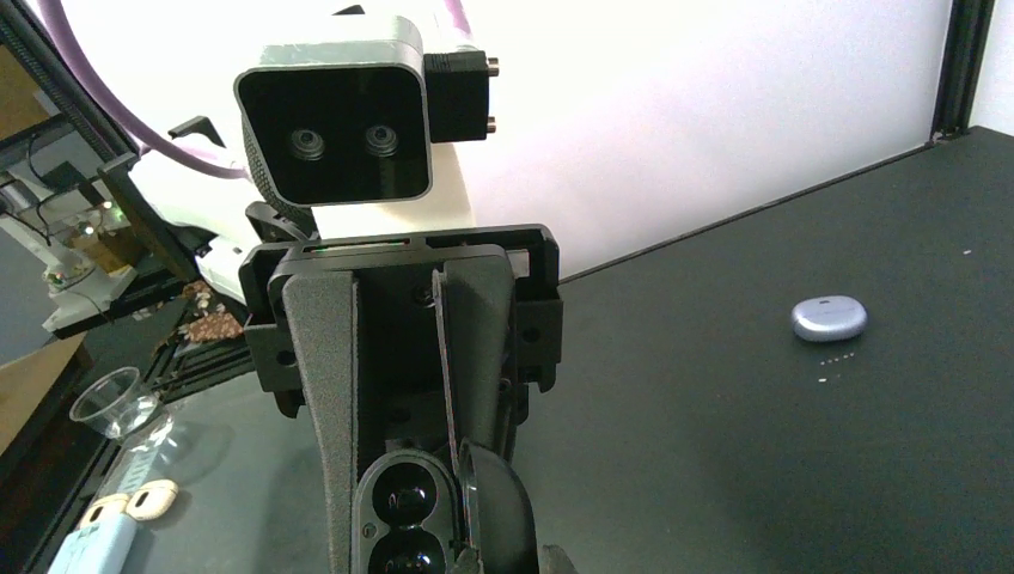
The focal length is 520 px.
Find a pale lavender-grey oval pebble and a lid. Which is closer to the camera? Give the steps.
Pale lavender-grey oval pebble: pixel (829, 318), depth ≈ 48.7 cm
Lid: pixel (514, 502), depth ≈ 10.2 cm
Depths: 10.2 < 48.7
Closer to the camera: lid
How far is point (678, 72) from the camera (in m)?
0.633
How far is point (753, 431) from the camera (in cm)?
44.5
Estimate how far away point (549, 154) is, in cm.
66.1
